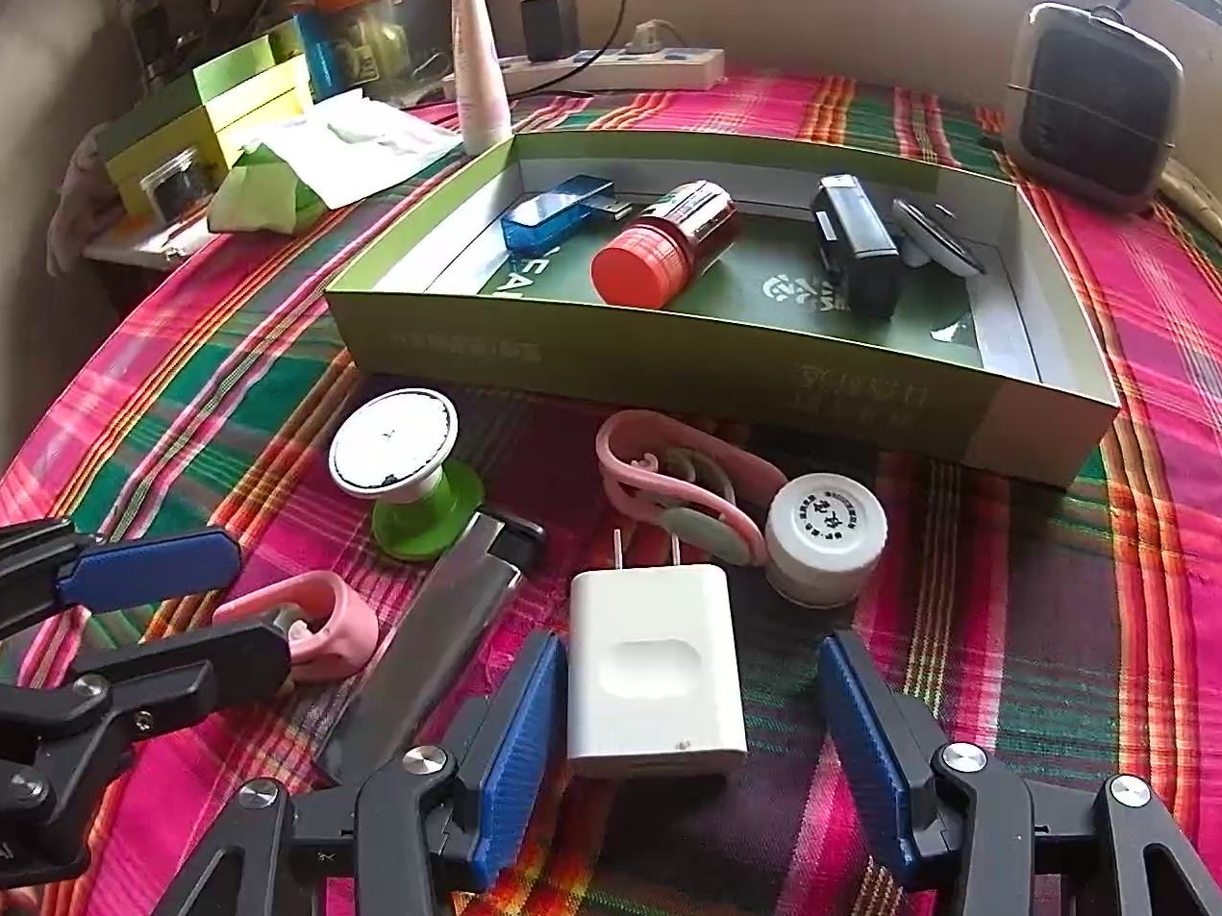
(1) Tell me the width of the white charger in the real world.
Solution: 0.031 m
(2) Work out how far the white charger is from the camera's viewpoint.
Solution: 0.104 m
